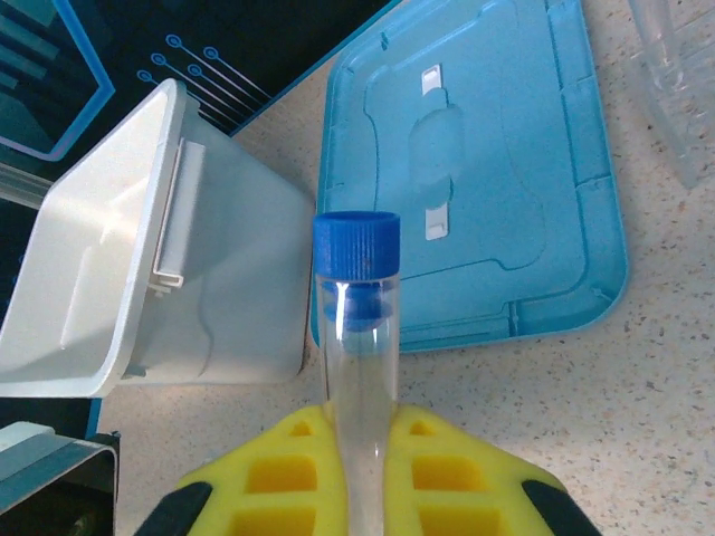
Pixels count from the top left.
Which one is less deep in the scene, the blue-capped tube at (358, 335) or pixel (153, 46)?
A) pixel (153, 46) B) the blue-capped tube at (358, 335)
B
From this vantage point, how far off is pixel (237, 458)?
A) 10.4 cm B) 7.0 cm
B
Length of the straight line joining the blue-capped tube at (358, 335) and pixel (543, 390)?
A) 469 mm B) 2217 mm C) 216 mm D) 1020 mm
C
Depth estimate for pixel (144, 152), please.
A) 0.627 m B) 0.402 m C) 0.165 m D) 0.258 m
B
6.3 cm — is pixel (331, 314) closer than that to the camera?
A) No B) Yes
A
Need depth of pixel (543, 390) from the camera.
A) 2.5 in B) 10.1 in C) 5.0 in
B
